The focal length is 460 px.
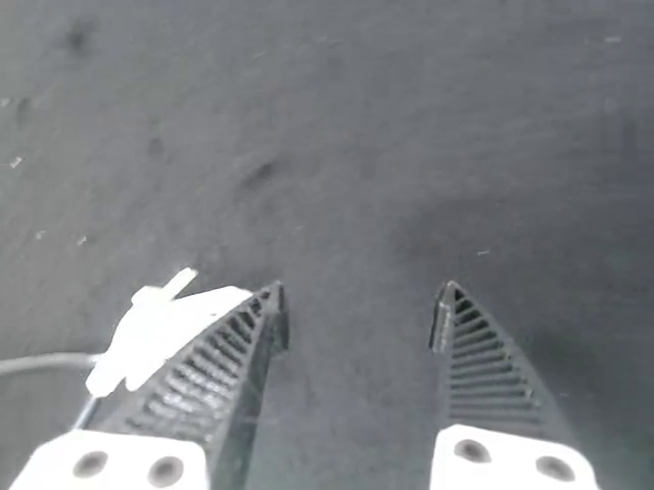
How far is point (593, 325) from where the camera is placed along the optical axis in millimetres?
140

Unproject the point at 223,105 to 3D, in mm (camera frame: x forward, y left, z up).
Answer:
(195, 41, 56)

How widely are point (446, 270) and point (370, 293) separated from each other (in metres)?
0.027

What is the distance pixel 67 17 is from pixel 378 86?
0.170 meters

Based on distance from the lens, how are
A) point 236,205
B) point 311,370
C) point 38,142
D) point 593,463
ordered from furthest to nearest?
point 38,142
point 236,205
point 311,370
point 593,463

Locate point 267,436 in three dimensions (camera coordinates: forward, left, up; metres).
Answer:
(0.167, 0.019, -0.071)

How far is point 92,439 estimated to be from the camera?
78mm

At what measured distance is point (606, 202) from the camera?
0.472 ft

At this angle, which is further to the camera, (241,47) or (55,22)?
(55,22)

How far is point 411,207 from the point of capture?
16.3 cm

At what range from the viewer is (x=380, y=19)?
0.179m

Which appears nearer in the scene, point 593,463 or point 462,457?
point 462,457

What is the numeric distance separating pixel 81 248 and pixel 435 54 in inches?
6.66

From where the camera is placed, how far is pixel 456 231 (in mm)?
157

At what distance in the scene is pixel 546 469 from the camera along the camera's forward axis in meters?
0.075

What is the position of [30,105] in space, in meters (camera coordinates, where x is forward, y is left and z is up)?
(0.233, 0.145, 0.066)

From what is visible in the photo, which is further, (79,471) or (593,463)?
(593,463)

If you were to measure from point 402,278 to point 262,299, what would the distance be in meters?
0.058

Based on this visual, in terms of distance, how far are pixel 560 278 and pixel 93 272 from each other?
0.183 metres

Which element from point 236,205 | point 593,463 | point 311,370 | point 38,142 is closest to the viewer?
point 593,463

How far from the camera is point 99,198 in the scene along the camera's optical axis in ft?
0.685

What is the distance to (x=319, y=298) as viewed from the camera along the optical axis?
6.65 inches

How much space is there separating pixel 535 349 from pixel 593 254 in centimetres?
3.4
